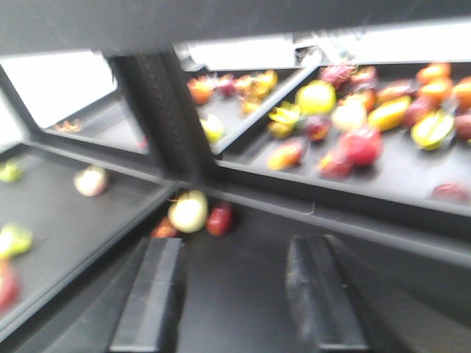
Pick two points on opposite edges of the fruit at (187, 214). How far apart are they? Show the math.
True size ~ 10.9 cm
Edge pixels: (175, 227), (206, 196)
Apparent size = sqrt((206 - 175)**2 + (227 - 196)**2) = 44 px
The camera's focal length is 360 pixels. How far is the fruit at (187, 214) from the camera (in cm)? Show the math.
Depth = focal length * true size / apparent size = 360 * 10.9 / 44 = 89.2 cm
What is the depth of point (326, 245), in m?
0.110
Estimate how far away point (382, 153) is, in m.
0.949
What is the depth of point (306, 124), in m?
1.065
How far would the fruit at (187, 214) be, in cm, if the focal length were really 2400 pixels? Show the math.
Depth = focal length * true size / apparent size = 2400 * 10.9 / 44 = 594.5 cm
